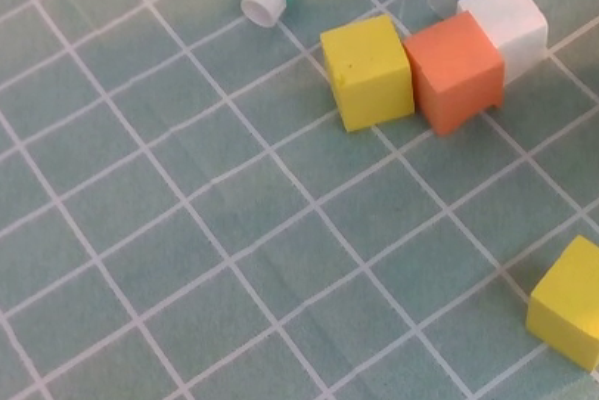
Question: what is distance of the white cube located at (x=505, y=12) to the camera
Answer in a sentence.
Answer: I'd say 0.433 meters.

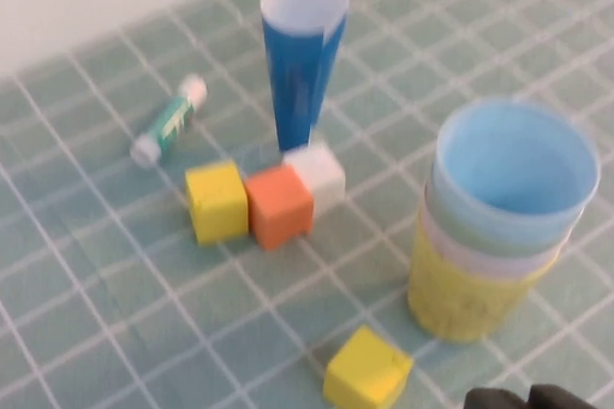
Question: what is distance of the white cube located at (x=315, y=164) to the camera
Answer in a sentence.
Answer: I'd say 0.501 meters.

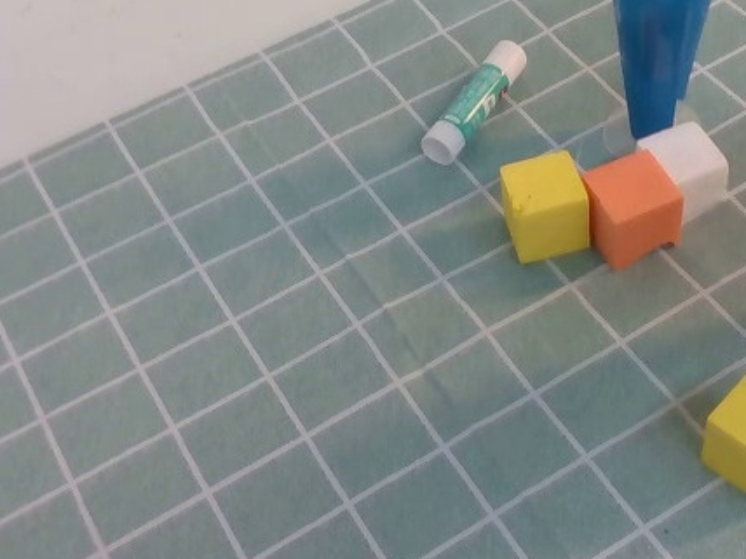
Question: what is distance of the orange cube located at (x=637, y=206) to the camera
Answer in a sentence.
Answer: I'd say 0.486 meters.

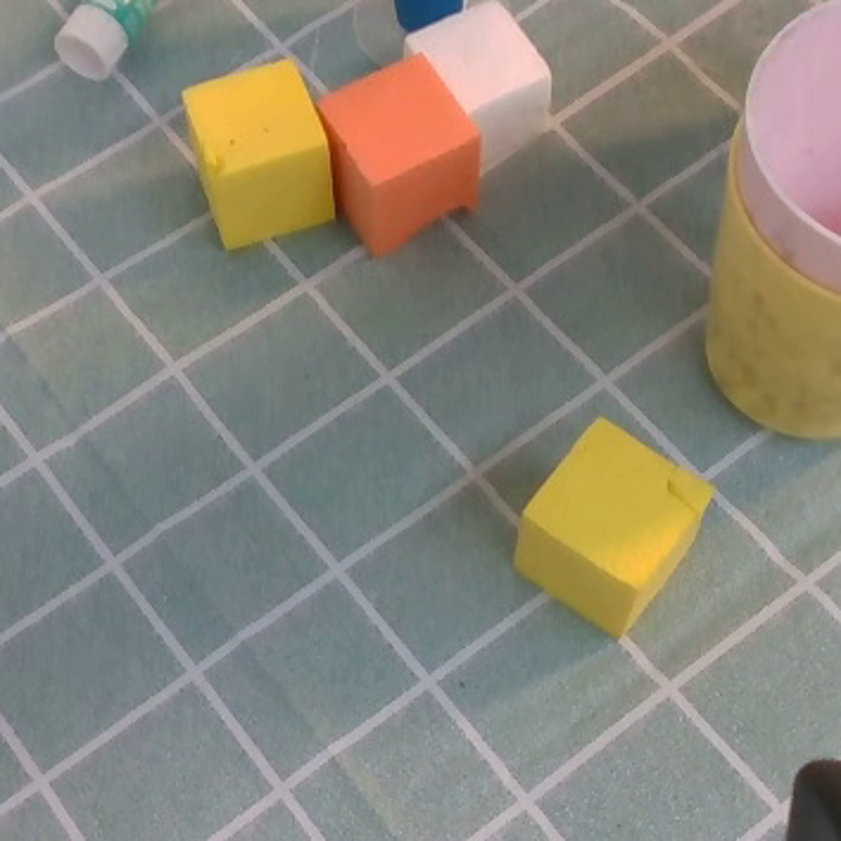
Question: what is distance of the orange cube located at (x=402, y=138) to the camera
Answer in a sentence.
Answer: I'd say 0.411 meters.

